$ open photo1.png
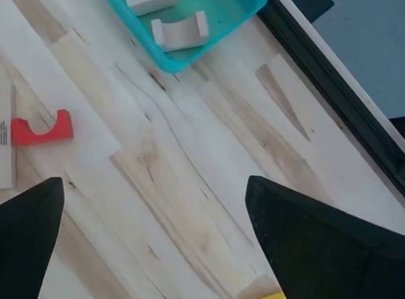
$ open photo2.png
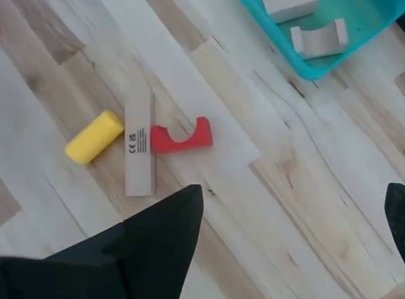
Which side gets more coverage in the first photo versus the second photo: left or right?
right
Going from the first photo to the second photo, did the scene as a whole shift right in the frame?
yes
